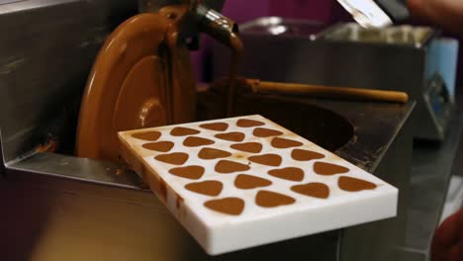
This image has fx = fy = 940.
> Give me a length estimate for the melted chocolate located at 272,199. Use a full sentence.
The object referred to as the melted chocolate located at 272,199 is roughly 0.04 m long.
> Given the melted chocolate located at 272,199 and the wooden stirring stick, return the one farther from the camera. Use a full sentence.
Of the melted chocolate located at 272,199 and the wooden stirring stick, the more distant from the viewpoint is the wooden stirring stick.
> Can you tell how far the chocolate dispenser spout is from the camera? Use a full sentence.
The scene depth at the chocolate dispenser spout is 1.27 m.
